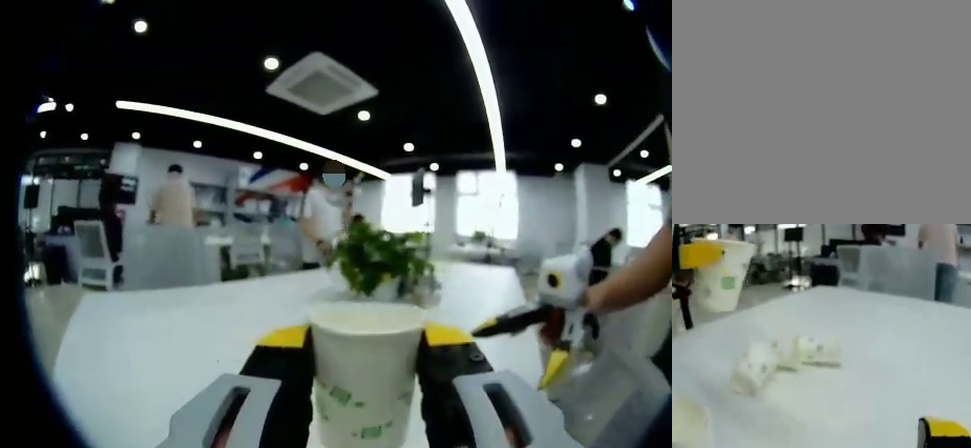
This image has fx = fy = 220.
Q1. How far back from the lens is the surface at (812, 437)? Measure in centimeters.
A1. 27.7 centimeters.

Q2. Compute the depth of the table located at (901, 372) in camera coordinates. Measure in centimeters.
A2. 42.8 centimeters.

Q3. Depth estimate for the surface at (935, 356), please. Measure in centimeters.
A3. Depth: 48.2 centimeters.

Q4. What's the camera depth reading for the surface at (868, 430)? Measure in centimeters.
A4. Somewhere near 28.9 centimeters.

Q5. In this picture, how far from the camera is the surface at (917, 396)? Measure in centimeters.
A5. I'd estimate 35.4 centimeters.

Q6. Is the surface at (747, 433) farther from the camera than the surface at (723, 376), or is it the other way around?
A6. The surface at (723, 376) is the more distant one.

